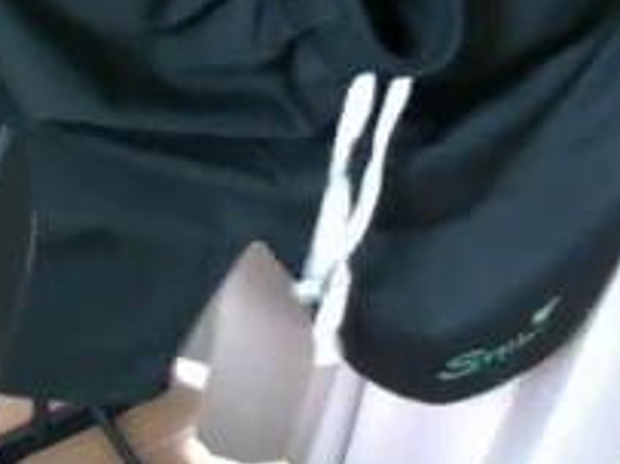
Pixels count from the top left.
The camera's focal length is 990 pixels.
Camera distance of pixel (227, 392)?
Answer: 136.1 cm
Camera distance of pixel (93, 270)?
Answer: 57.4 cm
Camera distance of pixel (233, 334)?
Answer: 128.8 cm
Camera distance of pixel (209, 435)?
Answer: 143.2 cm
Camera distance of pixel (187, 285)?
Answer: 61.5 cm
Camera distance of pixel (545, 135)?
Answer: 62.7 cm
